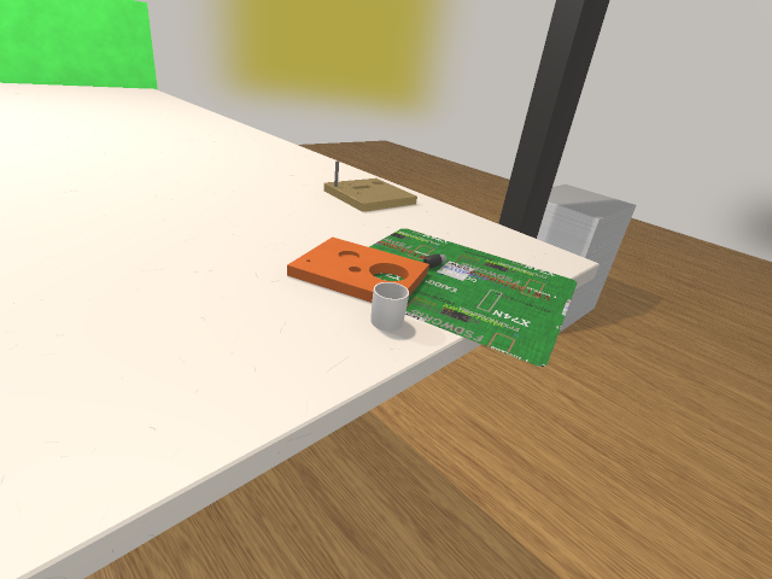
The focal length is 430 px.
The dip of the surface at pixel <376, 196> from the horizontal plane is 2°.
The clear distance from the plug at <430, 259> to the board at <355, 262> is 1.1 cm.
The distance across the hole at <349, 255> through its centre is 2.8 cm.
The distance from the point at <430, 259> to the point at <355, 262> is 10.7 cm.
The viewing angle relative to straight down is 62°.
